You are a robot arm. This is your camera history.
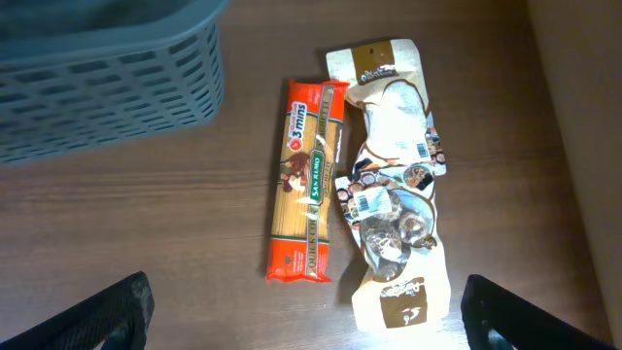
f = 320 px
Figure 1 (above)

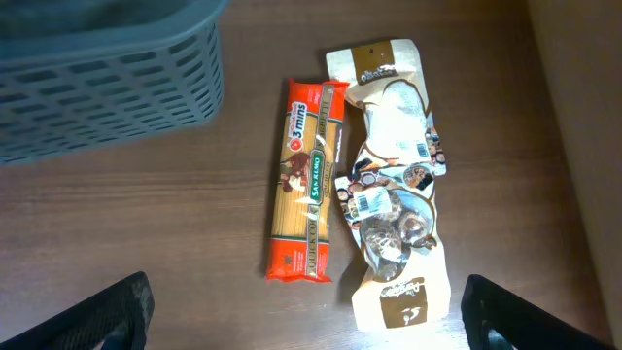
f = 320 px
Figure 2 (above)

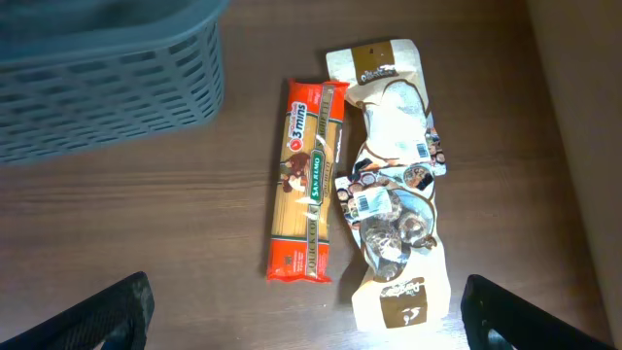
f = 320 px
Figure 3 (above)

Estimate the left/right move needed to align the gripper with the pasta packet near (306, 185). Left: 0.005 meters
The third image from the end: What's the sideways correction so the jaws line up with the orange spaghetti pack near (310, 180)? Right: 0.001 meters
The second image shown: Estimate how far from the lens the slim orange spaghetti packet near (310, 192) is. 0.444 meters
